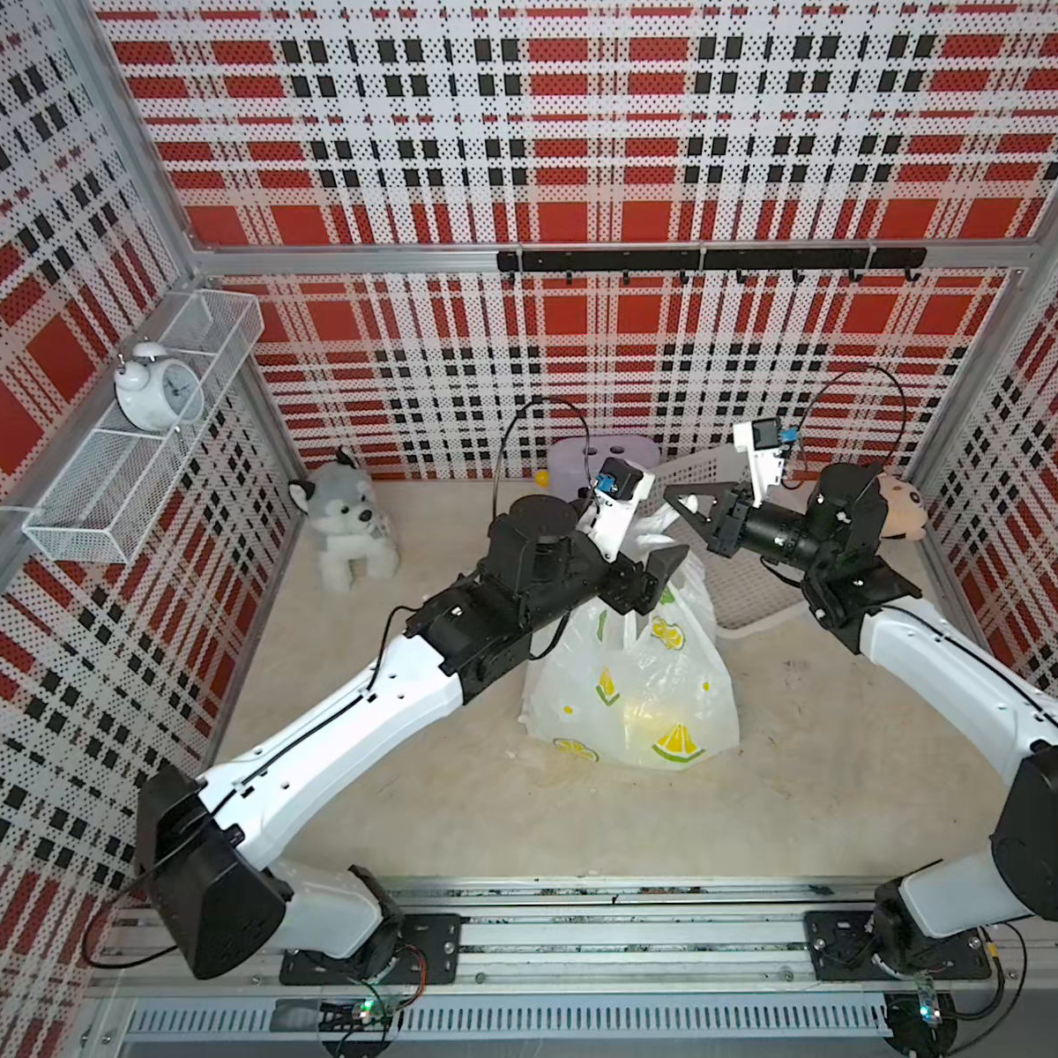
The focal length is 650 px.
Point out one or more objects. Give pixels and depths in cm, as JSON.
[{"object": "grey husky plush toy", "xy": [356, 536], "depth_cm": 100.9}, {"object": "white wire mesh shelf", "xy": [216, 332], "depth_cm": 91.9}]
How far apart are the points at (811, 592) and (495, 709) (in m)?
0.51
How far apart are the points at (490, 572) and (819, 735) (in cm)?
61.6
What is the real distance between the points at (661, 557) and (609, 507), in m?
0.07
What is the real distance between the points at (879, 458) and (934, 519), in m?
0.16
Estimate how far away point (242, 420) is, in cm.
107.6
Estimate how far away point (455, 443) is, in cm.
122.4
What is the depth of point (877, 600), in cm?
59.5
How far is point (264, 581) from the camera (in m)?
1.15
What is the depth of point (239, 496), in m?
1.06
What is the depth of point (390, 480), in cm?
128.8
